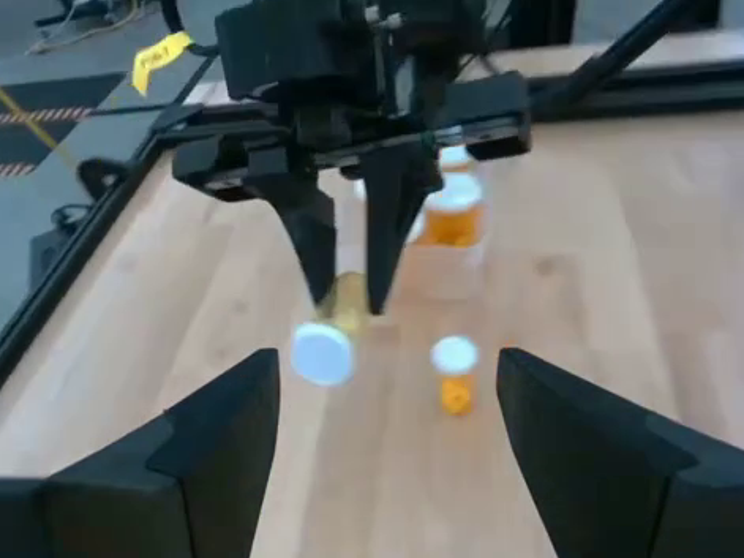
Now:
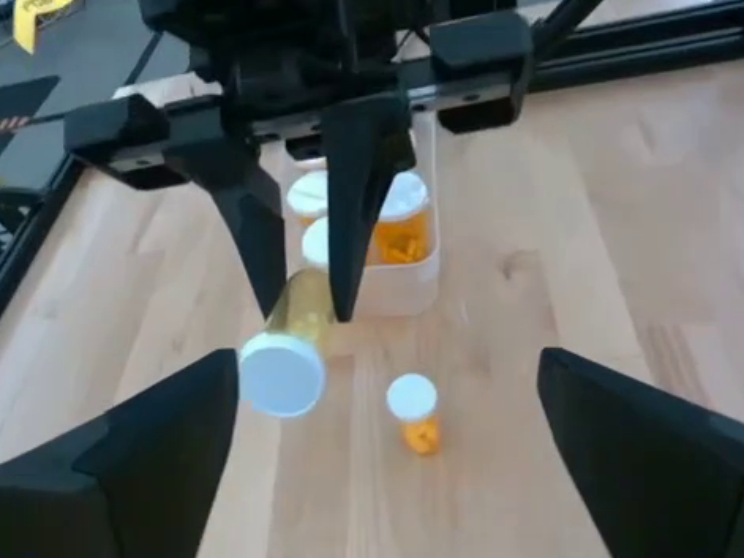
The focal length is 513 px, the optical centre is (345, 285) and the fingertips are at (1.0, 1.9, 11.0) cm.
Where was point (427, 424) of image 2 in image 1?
[462, 386]
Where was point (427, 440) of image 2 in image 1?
[460, 402]
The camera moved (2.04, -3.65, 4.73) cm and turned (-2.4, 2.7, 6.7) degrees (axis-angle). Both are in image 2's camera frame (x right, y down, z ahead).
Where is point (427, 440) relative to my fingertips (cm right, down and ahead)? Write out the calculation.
Same point in image 1: (460, 402)
Lens distortion: small
Corrected for the turn = (460, 402) rotated by (2.4, -2.7, -6.7) degrees = (445, 366)
Shift in y = 366 − 440 = -74 px
Pixels from centre = 366 − 285 = 81 px
Depth = (focal length × move down − pixels from centre × move ahead) / shift = (513 × (-3.65) − 81 × 4.73) / (-74) = (-1872.45 − 383.13) / (-74) = -2255.58 / (-74) = 30.5 cm
Right of the camera = (x − centre x) × depth / focal length = (427 − 345) × 30.5 / 513 = 4.9 cm
Down from the camera = (y − centre y) × depth / focal length = (440 − 285) × 30.5 / 513 = 9.2 cm
From the fingertips = (right, down, depth) − fingertips = (4.9, 9.2, 30.5) − (1.0, 1.9, 11.0) = (3.9, 7.3, 19.5) cm
If I closed now, would that point be between the fingertips? no
